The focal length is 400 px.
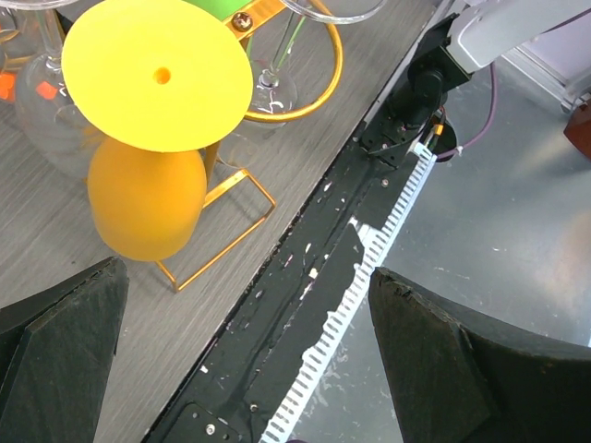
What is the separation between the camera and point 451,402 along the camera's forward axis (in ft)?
0.30

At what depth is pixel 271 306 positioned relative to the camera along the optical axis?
485mm

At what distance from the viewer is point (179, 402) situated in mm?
420

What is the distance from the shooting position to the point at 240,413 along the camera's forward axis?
437 mm

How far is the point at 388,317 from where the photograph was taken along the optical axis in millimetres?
131

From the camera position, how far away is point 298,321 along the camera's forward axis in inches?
19.31

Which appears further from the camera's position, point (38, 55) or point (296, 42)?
point (296, 42)

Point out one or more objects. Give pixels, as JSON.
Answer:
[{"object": "yellow glass", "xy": [143, 199]}]

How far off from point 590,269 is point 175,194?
2.321 feet

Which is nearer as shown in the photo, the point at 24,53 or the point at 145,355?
the point at 24,53

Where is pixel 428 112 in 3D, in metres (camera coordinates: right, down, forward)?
(0.187, -0.155, 0.583)

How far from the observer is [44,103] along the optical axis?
23.1 centimetres

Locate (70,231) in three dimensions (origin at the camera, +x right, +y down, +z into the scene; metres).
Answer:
(-0.256, 0.011, 0.431)

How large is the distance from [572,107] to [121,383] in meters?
0.88

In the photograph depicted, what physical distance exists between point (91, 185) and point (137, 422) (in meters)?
0.29

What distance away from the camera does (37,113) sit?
233mm

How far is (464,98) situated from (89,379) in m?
0.73

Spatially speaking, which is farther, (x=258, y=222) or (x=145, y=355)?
(x=258, y=222)
